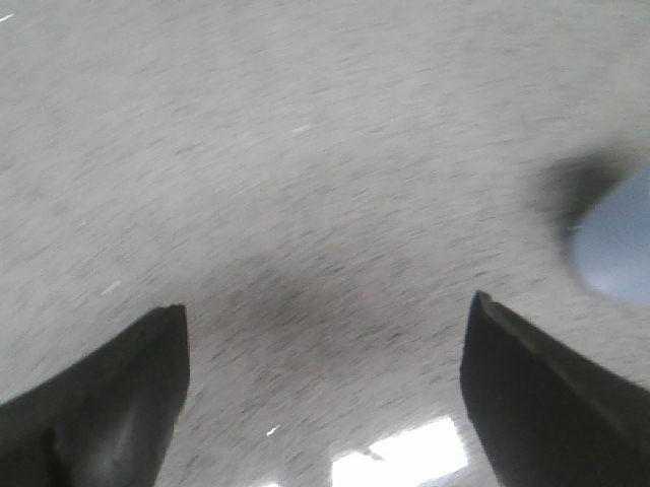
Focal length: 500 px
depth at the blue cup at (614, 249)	10.2in
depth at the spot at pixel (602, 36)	13.9in
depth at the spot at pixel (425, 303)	11.7in
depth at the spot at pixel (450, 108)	13.2in
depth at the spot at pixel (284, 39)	13.6in
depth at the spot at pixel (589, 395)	2.9in
